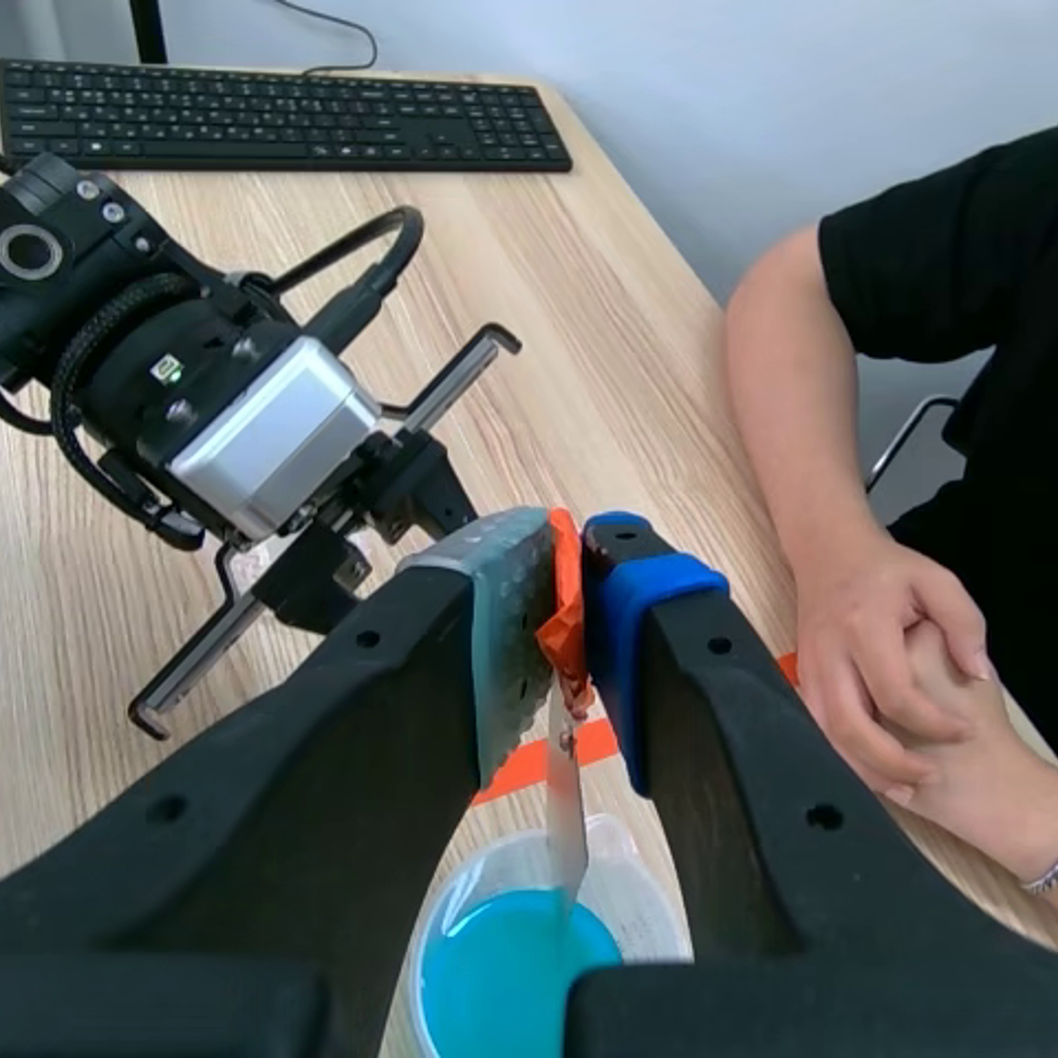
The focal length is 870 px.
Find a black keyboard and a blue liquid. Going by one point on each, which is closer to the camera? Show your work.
Black keyboard: pixel (98, 115), depth ≈ 61.4 cm
Blue liquid: pixel (499, 970), depth ≈ 34.1 cm
Compare the depths: 34.1 < 61.4
Answer: blue liquid
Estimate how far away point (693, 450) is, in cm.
58.4
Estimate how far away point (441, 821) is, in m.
0.100
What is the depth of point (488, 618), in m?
0.105
